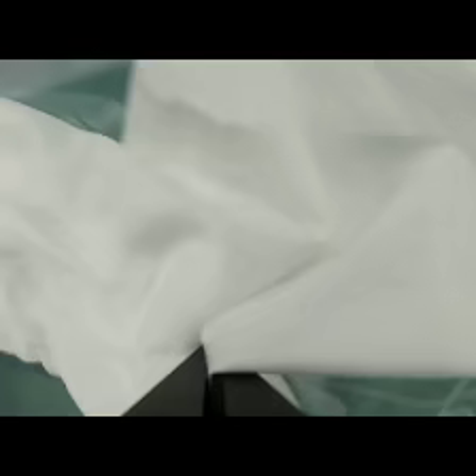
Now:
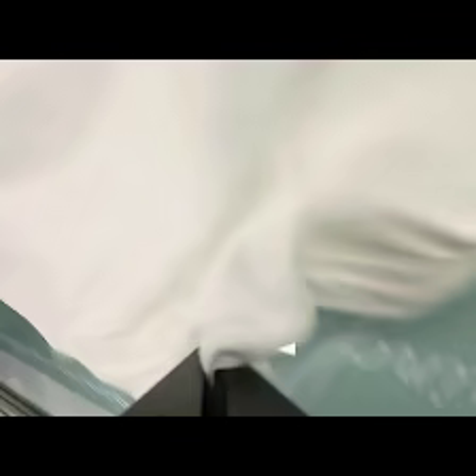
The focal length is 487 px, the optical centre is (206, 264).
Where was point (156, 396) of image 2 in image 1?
on the gripper
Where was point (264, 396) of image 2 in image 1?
on the gripper
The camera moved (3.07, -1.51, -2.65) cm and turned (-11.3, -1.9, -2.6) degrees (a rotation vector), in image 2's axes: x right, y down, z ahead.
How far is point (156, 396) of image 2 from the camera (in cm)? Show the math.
Match in image 1: it moves with the camera, so can't triangulate
Estimated depth ≈ 14.2 cm
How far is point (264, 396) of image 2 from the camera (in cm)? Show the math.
Match in image 1: it moves with the camera, so can't triangulate
Estimated depth ≈ 14.3 cm
